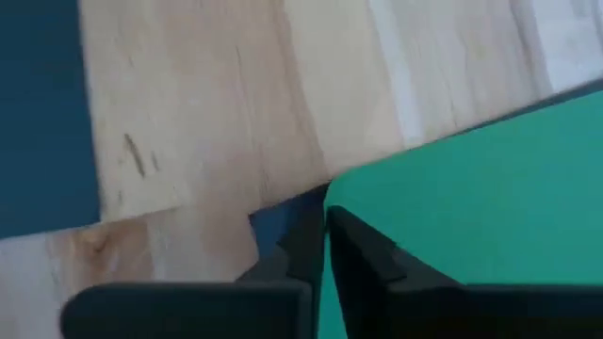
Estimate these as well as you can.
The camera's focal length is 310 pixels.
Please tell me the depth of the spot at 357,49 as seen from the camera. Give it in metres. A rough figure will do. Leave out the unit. 0.13
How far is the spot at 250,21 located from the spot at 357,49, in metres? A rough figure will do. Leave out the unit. 0.05
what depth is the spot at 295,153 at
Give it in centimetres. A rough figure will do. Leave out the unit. 12
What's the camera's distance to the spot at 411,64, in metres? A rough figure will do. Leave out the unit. 0.13
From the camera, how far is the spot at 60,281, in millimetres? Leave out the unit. 100
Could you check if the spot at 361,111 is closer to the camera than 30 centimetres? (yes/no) Yes.
